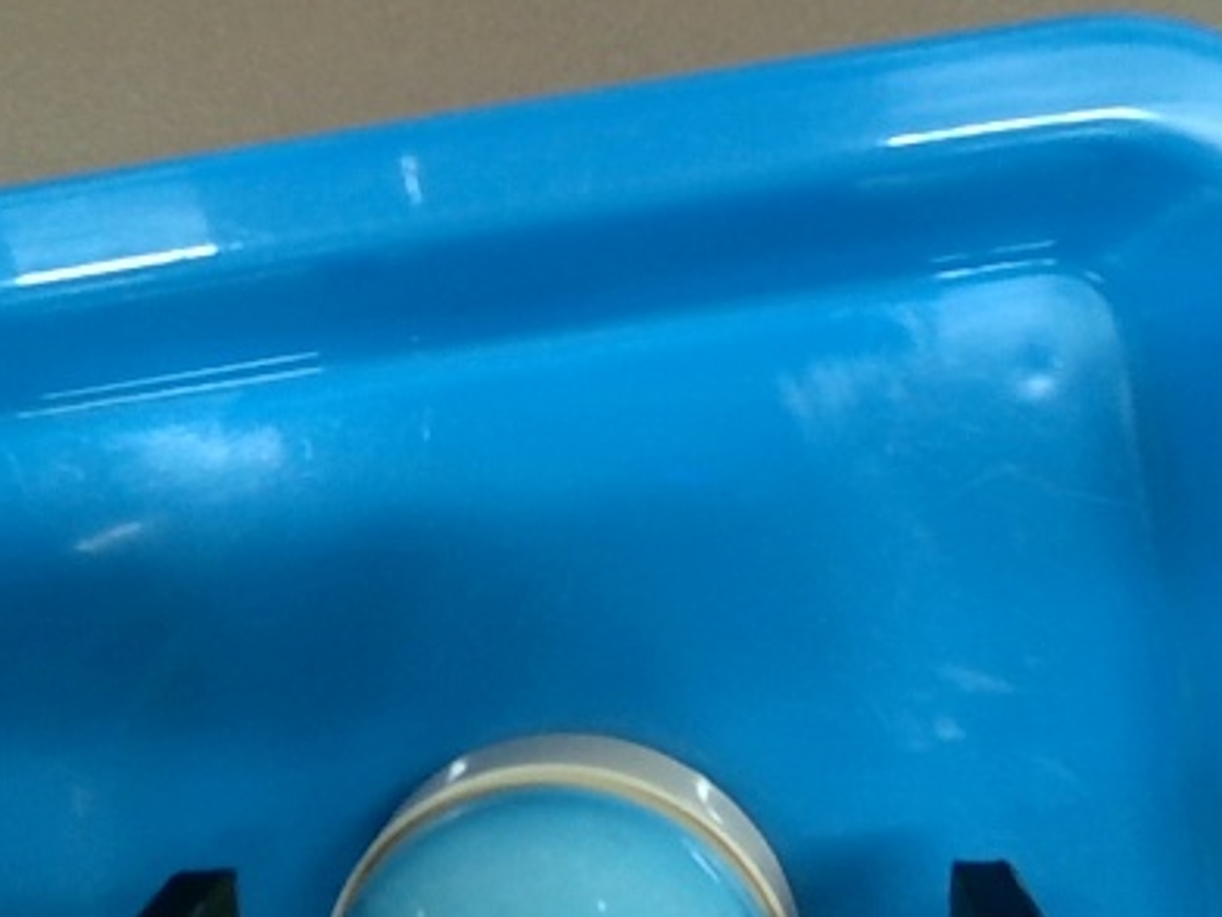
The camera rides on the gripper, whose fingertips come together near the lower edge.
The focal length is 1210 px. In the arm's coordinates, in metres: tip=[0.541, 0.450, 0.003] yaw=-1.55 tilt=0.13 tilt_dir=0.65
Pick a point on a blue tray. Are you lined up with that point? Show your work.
Blue tray: at (927, 435)
Where the gripper would land: (594, 886)
Gap right in the picture ~ 0.046 m
Gap up in the picture ~ 0.061 m
Picture right, in the arm's axes = (cos(yaw), sin(yaw)) = (cos(-1.55), sin(-1.55)) = (0.021, -1.000)
Picture up, in the arm's axes = (-sin(yaw), cos(yaw)) = (1.000, 0.021)
Move = gap right * picture right + gap up * picture up = 0.046 * (0.021, -1.000) + 0.061 * (1.000, 0.021) = (0.062, -0.045) m
Goal = tip + move = (0.541, 0.450) + (0.062, -0.045) = (0.603, 0.405) m
Length of the move = sqrt(0.062**2 + (-0.045)**2) = 0.077 m
Lined up (within 0.02 m)? 0.077 >= 0.02, so no
